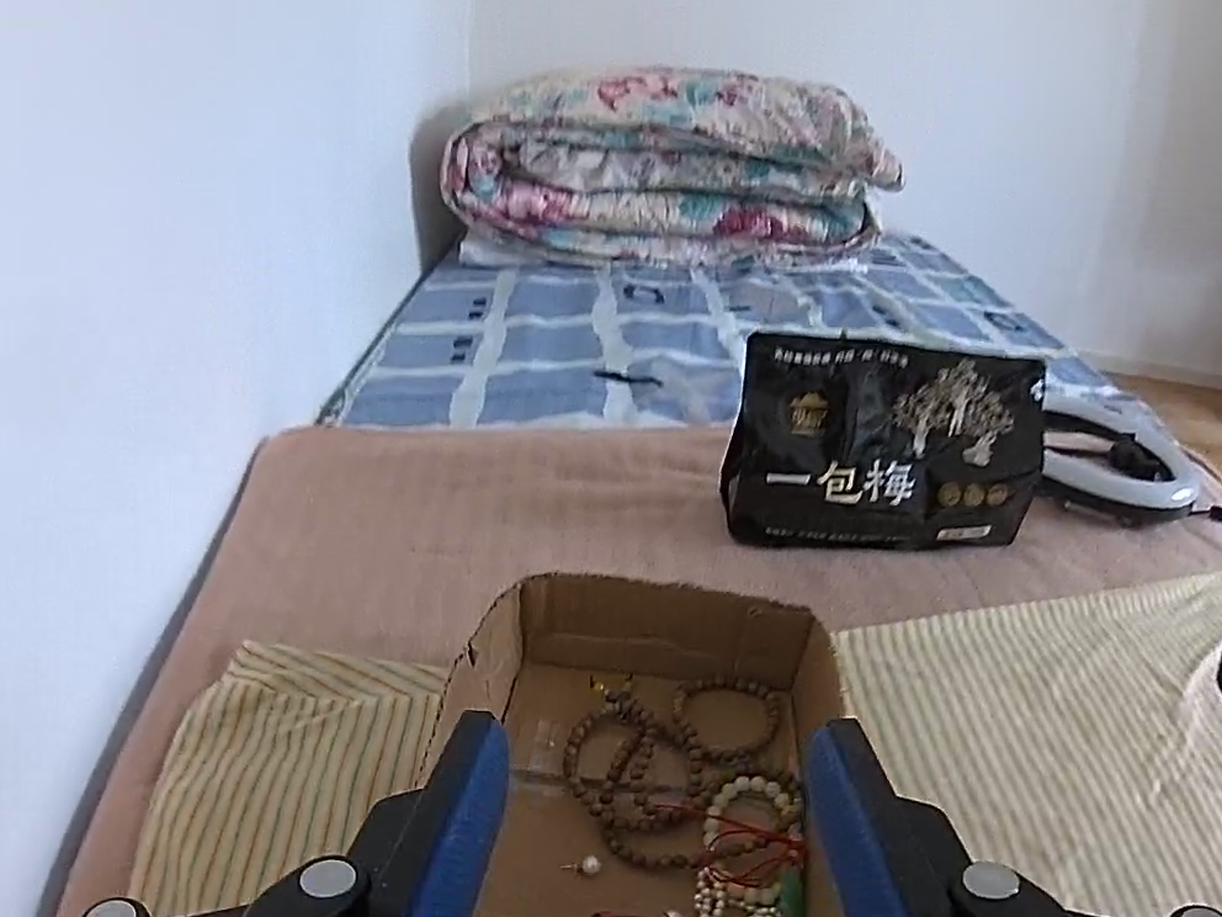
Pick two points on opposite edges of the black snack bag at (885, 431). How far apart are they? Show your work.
Real size: about 14.5 cm
Opposite edges: (875, 545), (893, 342)
Size in the image = sqrt((893 - 875)^2 + (545 - 342)^2) = 204 px
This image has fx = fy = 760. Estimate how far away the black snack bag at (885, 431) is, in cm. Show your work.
Depth = focal length * real size / size in the image = 760 * 14.5 / 204 = 54.0 cm
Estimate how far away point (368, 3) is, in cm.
70.9
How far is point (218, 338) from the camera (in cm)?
50.2
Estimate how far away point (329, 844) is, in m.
0.314
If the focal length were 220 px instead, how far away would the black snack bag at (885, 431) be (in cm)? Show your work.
Depth = focal length * real size / size in the image = 220 * 14.5 / 204 = 15.6 cm
